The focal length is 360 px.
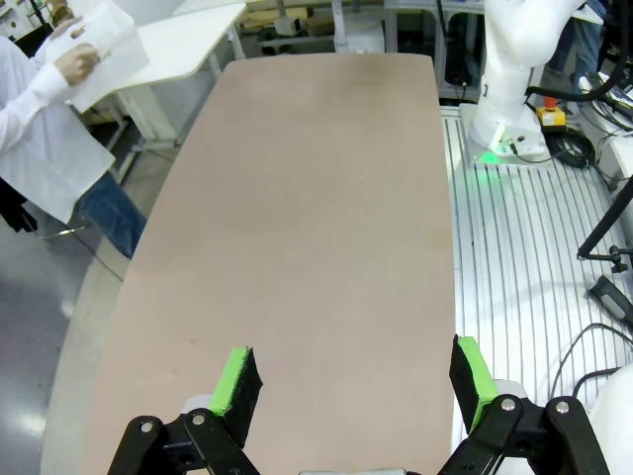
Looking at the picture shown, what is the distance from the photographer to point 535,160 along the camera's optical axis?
824mm

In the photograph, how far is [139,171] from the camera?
214.3cm

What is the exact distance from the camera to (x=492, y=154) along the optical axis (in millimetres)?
850

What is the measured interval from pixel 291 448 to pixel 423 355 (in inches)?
9.22

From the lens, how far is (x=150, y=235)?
2.238 feet

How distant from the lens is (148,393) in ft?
1.68

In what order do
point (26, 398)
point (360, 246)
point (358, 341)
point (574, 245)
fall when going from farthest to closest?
1. point (26, 398)
2. point (574, 245)
3. point (360, 246)
4. point (358, 341)

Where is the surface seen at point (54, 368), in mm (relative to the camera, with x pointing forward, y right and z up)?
(1500, -1432, -683)

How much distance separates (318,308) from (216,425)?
47.3 cm

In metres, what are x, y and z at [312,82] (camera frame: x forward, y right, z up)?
(0.873, -0.013, 0.419)

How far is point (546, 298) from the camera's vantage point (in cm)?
63.7

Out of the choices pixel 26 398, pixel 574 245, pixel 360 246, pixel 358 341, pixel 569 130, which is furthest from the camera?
pixel 26 398

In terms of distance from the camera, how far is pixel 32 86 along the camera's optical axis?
0.52m

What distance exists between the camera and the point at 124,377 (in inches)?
20.87

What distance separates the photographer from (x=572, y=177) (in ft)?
2.59

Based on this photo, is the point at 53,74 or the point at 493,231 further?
the point at 493,231

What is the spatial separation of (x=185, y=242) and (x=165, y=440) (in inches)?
24.18

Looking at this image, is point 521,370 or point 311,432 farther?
point 521,370

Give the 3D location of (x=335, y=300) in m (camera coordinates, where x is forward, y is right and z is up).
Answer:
(0.560, 0.029, -0.089)

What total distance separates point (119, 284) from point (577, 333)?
1.96 metres

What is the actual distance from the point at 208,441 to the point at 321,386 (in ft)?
1.45

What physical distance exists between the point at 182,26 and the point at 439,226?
1.42 m
